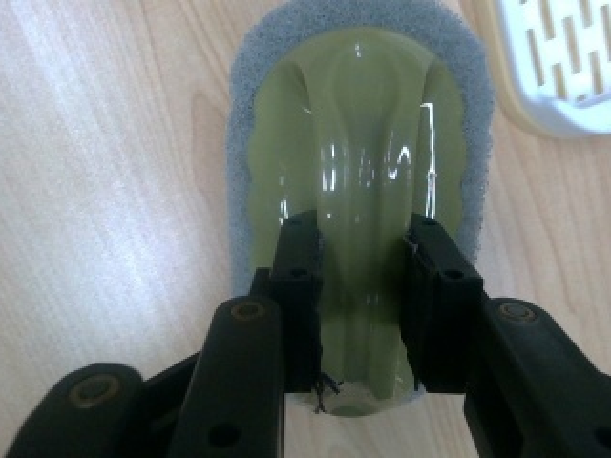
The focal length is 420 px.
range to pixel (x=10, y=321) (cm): 15.5
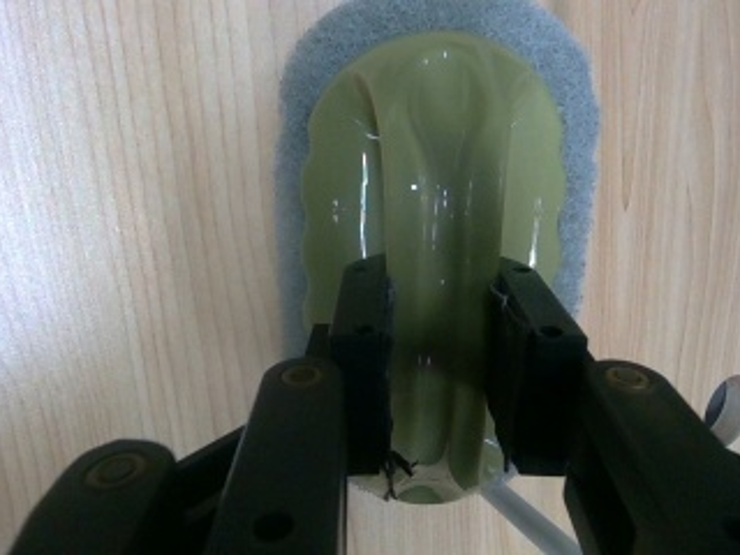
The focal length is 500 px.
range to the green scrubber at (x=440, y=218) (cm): 9.4
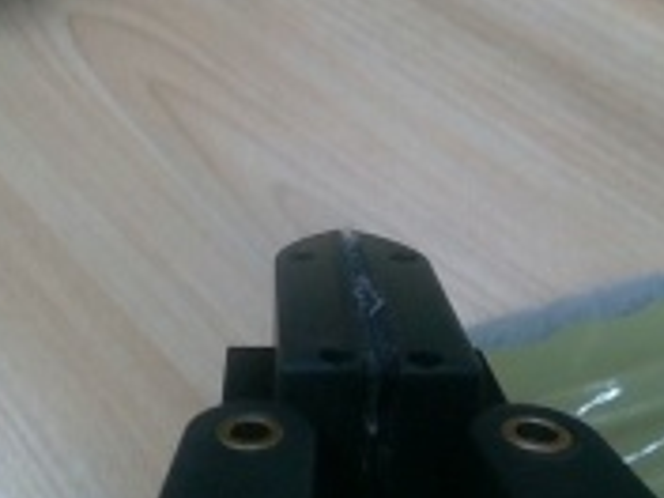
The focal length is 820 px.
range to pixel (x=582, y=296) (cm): 17.6
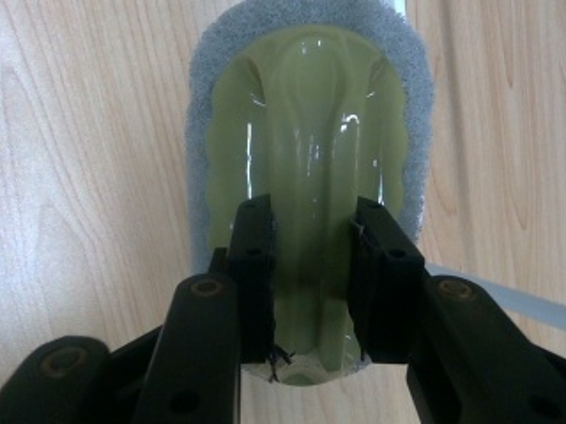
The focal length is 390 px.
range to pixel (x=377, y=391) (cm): 24.9
